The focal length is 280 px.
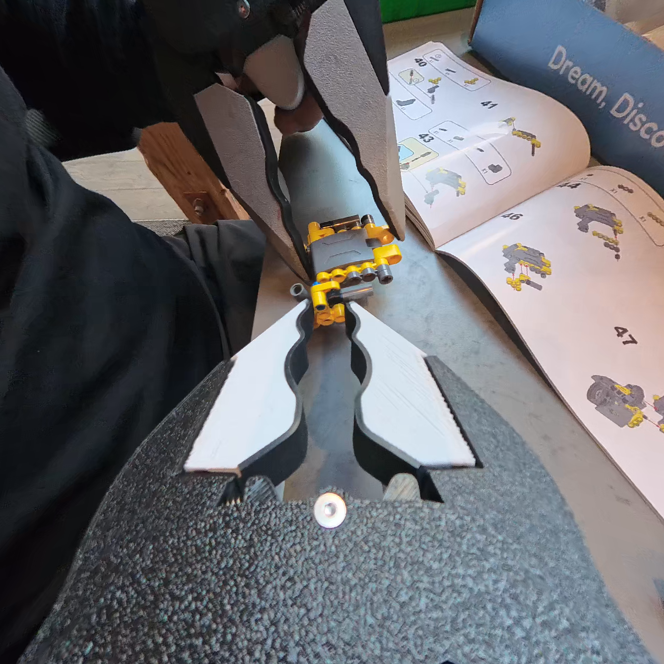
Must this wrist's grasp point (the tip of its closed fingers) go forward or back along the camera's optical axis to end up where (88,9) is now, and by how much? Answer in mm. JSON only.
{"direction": "forward", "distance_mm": 39}

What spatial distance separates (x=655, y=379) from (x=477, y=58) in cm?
28.7

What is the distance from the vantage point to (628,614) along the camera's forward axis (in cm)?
11.7

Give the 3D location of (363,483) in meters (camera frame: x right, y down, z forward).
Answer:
(0.016, 0.077, 0.142)

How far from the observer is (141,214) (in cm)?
115.1

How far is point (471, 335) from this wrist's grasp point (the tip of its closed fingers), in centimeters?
8.4

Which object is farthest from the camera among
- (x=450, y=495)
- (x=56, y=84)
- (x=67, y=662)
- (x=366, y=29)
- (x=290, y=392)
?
(x=56, y=84)

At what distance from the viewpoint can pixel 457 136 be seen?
7.81 inches

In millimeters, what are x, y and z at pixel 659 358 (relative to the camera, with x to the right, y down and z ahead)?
(174, 14, 148)

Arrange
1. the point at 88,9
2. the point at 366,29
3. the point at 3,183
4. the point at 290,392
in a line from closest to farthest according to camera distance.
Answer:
the point at 290,392 → the point at 366,29 → the point at 3,183 → the point at 88,9

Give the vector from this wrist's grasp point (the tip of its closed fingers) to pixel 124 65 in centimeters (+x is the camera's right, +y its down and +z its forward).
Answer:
(-15.7, -18.9, 5.9)

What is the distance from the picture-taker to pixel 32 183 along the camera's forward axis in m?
0.17

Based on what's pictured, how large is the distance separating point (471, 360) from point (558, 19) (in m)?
0.23

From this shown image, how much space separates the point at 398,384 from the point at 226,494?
0.05m

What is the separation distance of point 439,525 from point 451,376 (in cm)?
4.8

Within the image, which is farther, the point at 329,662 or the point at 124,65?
the point at 124,65

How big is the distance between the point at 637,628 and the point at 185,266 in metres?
0.36

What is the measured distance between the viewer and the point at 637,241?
0.16 m

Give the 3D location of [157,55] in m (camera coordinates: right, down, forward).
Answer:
(-0.079, -0.125, 0.126)

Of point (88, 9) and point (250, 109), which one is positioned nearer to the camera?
point (250, 109)

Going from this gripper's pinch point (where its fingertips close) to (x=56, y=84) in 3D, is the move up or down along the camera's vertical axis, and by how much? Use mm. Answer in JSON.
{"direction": "up", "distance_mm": 188}

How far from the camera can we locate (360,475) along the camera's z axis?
143 mm

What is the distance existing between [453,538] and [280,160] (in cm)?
25.6

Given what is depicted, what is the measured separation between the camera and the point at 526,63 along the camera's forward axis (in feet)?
0.69

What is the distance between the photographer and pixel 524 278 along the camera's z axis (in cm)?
15.7

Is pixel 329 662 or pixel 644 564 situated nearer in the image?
pixel 329 662

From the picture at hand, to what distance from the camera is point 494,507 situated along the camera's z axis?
0.184ft
